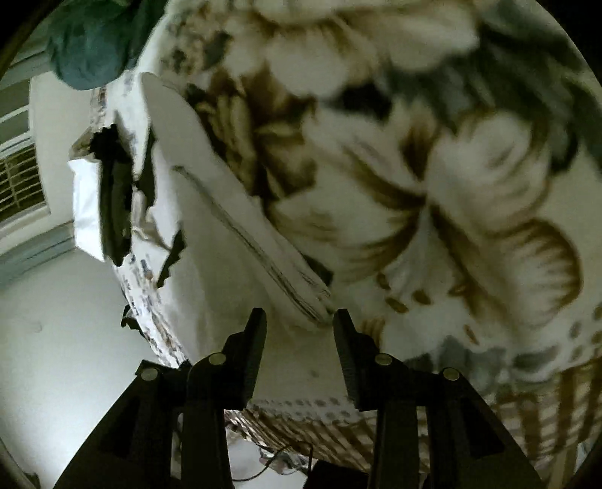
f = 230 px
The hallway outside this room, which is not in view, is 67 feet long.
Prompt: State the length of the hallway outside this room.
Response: 67 feet

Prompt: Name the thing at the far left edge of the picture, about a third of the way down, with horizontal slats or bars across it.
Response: It is a window with bars or slats.

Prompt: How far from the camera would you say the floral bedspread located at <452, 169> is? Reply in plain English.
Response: Estimated at 8.3 cm.

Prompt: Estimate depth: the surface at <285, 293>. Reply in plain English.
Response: I'd say 17.5 cm.

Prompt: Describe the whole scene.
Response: A wide-angle, tilted view shows a room with a bed covered in large brown and cream flower patterns, with a piece of pale cloth lying on top. Two black gripper fingers reach in from the bottom, and pale walls and a window are visible at the left.

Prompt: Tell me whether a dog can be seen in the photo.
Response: No, there's no dog.

